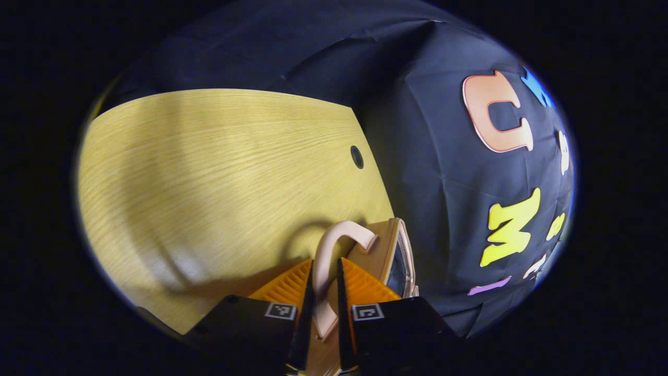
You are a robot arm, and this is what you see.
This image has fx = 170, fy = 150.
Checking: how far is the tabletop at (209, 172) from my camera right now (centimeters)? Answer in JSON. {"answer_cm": 8.3}
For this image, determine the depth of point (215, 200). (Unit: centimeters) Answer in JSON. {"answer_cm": 8.4}
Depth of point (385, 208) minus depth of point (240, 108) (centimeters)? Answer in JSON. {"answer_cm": 29.4}
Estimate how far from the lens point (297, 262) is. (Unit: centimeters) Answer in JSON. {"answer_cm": 13.0}
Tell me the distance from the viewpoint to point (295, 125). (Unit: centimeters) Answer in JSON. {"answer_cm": 16.9}
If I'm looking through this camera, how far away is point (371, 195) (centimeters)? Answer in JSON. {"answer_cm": 33.5}
